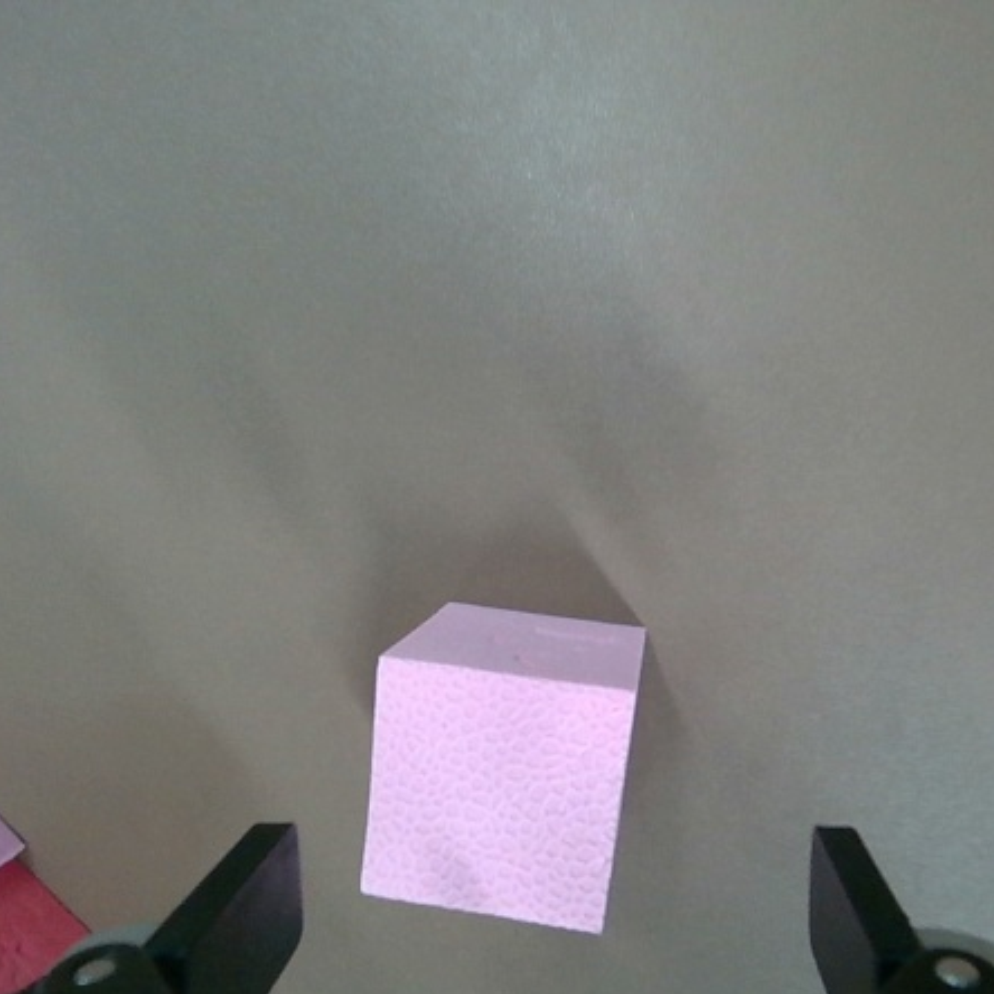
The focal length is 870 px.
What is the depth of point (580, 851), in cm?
20.3
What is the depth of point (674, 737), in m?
0.262
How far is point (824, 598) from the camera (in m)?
0.253
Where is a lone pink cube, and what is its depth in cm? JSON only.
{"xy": [495, 769], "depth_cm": 20.1}
